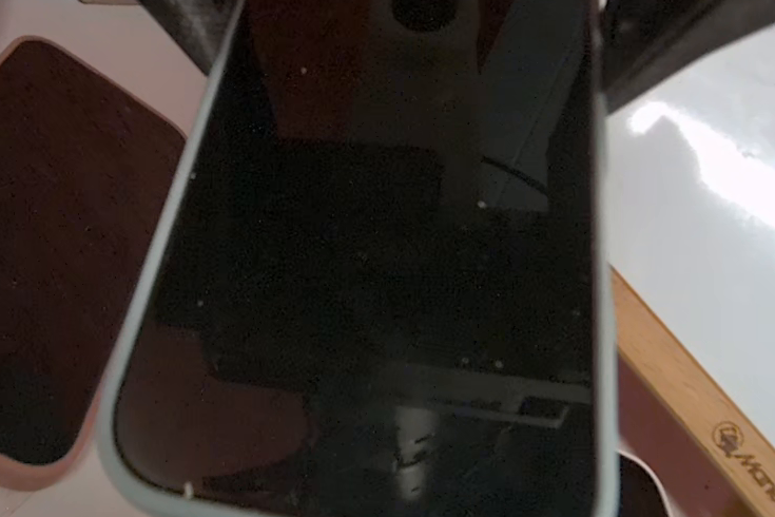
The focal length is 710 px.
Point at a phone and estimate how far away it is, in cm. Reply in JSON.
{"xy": [365, 377], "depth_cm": 10.1}
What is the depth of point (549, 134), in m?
0.119
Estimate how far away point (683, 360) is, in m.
0.274
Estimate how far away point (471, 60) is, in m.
0.126
